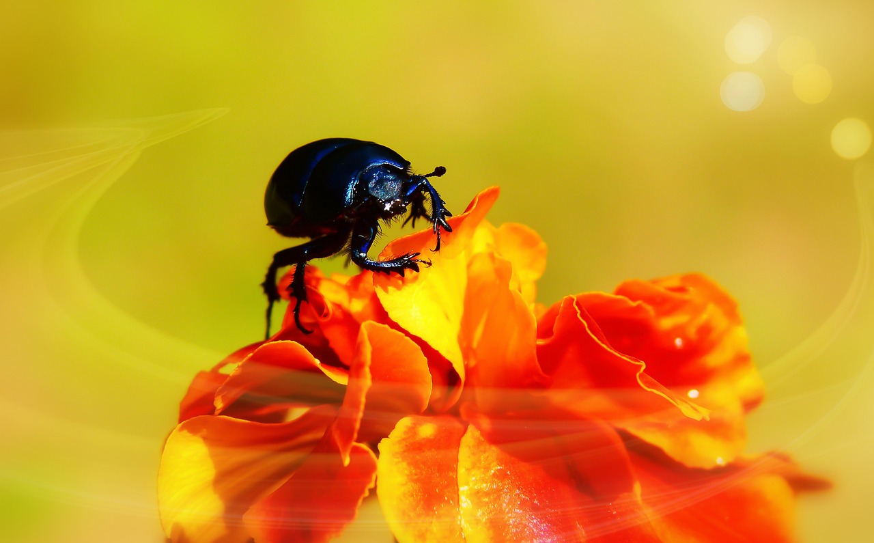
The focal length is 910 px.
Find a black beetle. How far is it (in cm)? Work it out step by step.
Position in the image: (343, 207)
Edge pixels: (261, 284), (443, 167)
Size in pixels = √((443 - 261)² + (284 - 167)²) = 216 px
Physical size ≈ 1.9 cm
Depth = focal length · physical size / size in pixels = 910 · 1.9 / 216 = 8.0 cm
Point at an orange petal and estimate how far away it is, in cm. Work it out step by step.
Position in the image: (684, 360)
Edge pixels: (644, 281), (735, 456)
Size in pixels = √((735 - 644)² + (456 - 281)²) = 197 px
Physical size ≈ 1.7 cm
Depth = focal length · physical size / size in pixels = 910 · 1.7 / 197 = 7.9 cm
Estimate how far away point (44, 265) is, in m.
0.092
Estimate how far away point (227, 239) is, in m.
0.107
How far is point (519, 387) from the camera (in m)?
0.072
